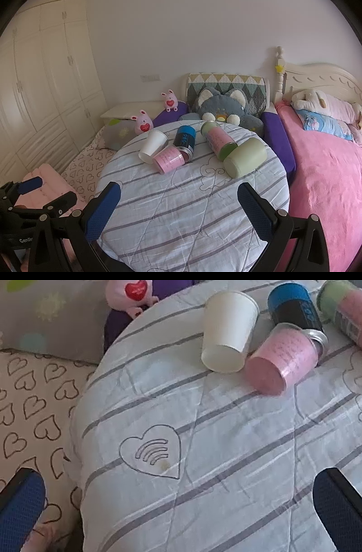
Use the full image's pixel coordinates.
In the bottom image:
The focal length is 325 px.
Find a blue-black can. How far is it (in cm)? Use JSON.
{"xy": [294, 305], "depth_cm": 39.0}
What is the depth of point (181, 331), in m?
0.46
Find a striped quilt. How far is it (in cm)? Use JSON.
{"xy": [237, 479], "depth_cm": 29.6}
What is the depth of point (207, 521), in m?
0.27
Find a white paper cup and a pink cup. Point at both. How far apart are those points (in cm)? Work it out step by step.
White paper cup: at (229, 338), depth ≈ 36.4 cm
Pink cup: at (281, 360), depth ≈ 33.5 cm
Offset across the image ≈ 5.9 cm
Depth offset = 36.4 - 33.5 = 2.9 cm
Distance = sqrt(offset across the image^2 + depth offset^2) = sqrt(5.9^2 + 2.9^2) = 6.6 cm
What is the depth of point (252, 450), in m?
0.32
